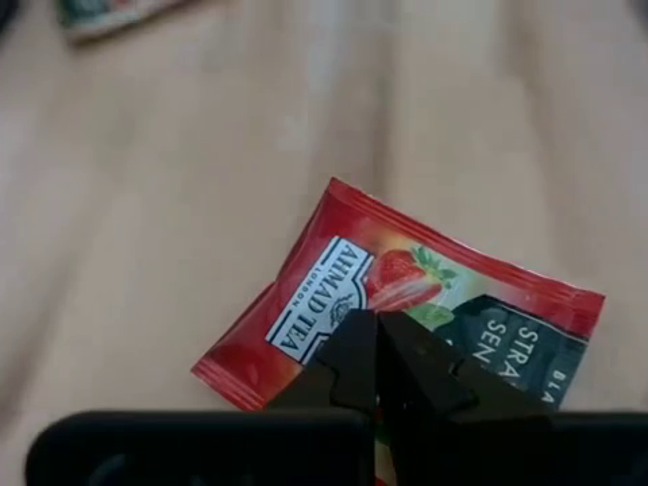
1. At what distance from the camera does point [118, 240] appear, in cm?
11.0 cm
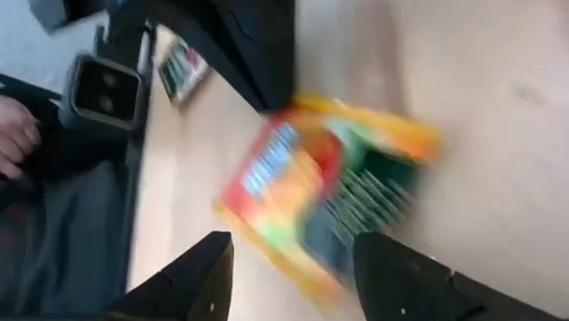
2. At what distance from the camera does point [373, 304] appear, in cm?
9.2 cm
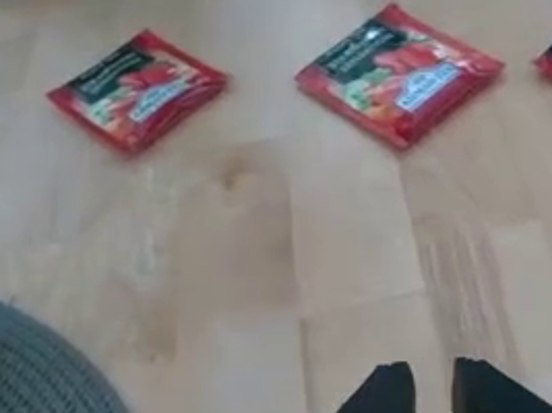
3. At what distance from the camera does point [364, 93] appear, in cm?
30.3 cm
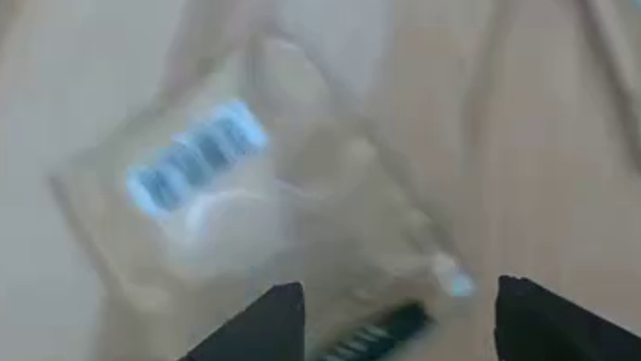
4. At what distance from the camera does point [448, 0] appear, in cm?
13.8 cm
